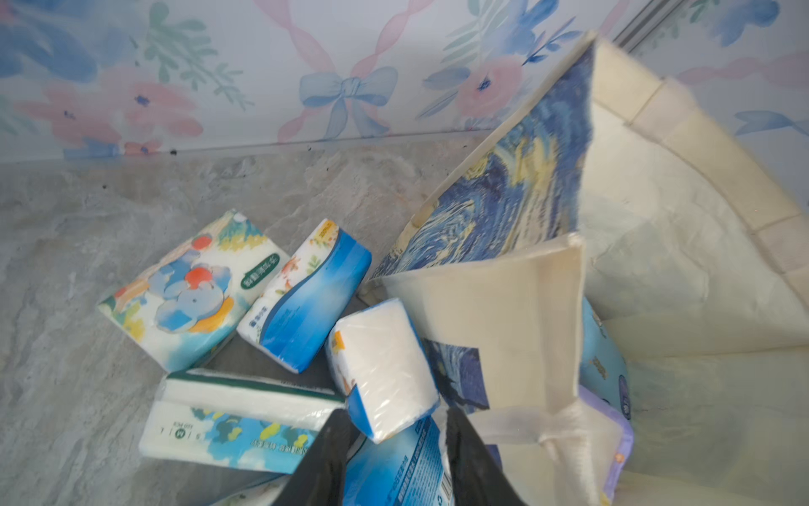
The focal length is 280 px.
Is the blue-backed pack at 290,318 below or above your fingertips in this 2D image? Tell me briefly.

In the 2D image, the blue-backed pack at 290,318 is above the fingertips.

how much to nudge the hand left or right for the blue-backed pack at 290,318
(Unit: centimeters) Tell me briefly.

It's 9.7 cm to the left.

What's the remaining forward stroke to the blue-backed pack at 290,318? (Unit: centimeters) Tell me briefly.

14.3 cm from the fingertips.

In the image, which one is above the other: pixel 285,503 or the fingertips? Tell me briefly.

The fingertips appear above pixel 285,503 in the image.

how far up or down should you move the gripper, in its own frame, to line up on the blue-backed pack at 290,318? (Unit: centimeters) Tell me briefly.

Move the gripper 7.4 cm down.

